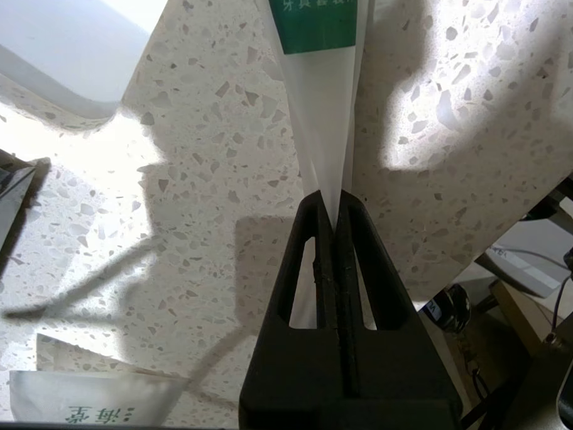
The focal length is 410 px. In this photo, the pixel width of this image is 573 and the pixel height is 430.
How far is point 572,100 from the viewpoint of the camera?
117mm

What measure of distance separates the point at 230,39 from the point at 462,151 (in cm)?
7.6

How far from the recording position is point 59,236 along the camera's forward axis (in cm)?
14.6

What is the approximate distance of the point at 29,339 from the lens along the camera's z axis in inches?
6.84

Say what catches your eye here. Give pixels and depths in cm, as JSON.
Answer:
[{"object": "white sachet", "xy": [324, 100], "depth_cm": 11.4}, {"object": "speckled counter", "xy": [196, 182], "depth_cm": 13.4}]

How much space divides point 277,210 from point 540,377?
0.721ft

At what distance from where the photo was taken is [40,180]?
135 mm

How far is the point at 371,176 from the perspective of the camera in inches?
5.19

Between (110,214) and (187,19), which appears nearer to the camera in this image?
(187,19)

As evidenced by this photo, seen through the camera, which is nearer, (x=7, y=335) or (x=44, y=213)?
(x=44, y=213)

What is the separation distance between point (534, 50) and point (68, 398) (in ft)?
0.670

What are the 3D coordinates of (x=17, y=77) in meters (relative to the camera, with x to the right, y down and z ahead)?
(-0.085, -0.043, 0.132)

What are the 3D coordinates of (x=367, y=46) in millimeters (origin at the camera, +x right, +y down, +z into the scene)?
(22, -46, 113)

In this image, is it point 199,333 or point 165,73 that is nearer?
point 165,73

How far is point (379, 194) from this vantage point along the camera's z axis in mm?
135

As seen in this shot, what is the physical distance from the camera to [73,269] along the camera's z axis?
15.4 centimetres

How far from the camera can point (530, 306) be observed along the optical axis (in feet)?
3.113

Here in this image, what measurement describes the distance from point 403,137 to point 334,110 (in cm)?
2.5
